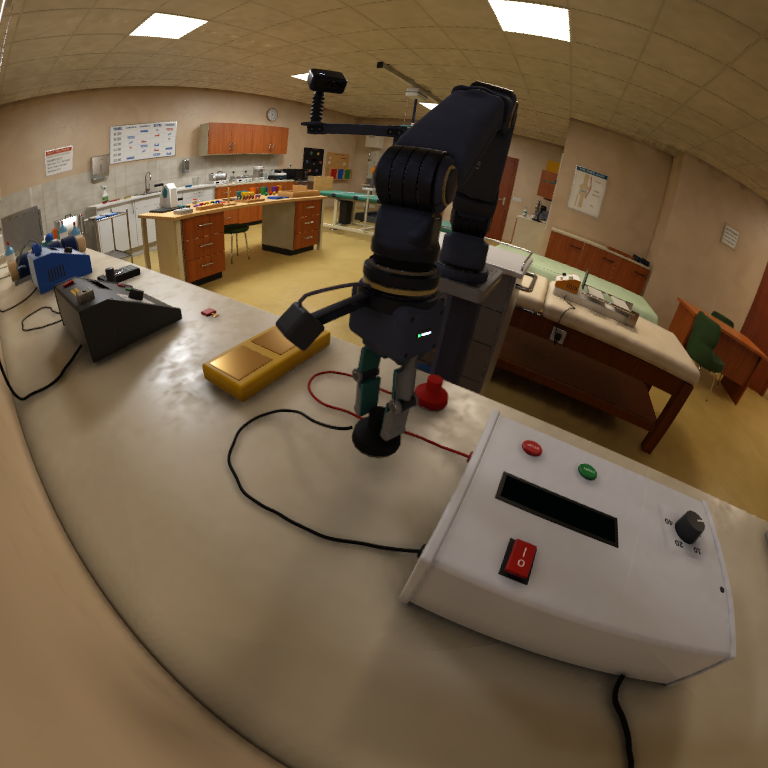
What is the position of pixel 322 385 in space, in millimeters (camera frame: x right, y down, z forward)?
(-96, 2, 529)

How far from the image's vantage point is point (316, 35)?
2169 millimetres

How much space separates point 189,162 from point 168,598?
6610 millimetres

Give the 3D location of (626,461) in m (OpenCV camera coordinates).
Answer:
(0.404, 0.129, 0.460)

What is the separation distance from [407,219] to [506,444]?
0.238 metres

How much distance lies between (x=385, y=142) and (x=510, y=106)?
953.8 centimetres

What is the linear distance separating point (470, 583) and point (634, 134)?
576.7 centimetres

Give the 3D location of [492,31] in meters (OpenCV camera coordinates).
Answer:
(0.928, -3.015, 1.693)

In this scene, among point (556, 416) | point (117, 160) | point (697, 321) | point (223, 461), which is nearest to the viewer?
point (223, 461)

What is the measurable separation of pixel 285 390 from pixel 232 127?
21.444ft

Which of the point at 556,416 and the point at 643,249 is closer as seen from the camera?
the point at 556,416

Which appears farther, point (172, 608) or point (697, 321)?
point (697, 321)

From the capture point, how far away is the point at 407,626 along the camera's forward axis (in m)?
0.253

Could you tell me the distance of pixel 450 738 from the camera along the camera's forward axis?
165 mm

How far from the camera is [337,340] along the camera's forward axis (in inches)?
25.60

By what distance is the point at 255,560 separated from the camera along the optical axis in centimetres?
28.6

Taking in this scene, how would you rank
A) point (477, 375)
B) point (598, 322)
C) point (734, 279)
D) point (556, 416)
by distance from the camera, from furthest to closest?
1. point (734, 279)
2. point (556, 416)
3. point (598, 322)
4. point (477, 375)

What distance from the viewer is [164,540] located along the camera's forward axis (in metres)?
0.277

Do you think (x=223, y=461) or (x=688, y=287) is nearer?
(x=223, y=461)

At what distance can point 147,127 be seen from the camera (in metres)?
3.340

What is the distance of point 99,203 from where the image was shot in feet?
10.965

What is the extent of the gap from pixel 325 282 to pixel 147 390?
3159 millimetres

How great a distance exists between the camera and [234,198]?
133.85 inches
